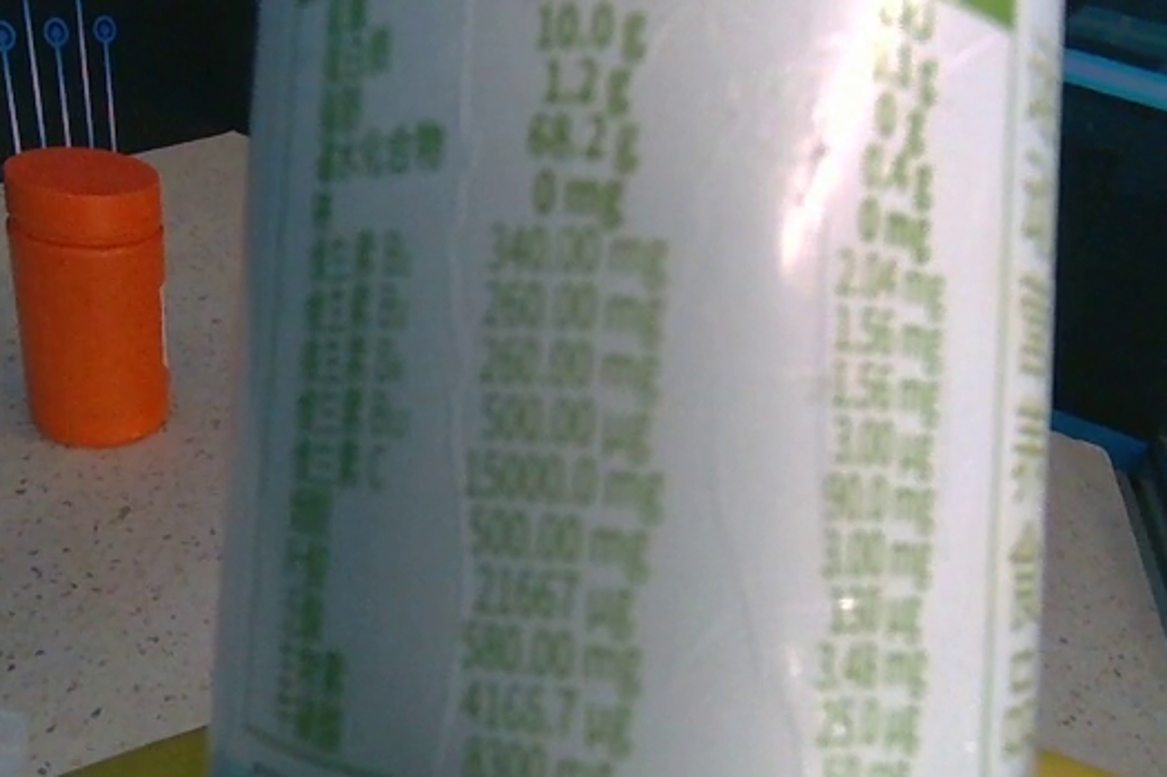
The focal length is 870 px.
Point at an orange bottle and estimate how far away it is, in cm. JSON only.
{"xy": [85, 298], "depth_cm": 31.7}
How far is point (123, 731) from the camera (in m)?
0.253
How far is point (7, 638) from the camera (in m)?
0.270
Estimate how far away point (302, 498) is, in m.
0.047
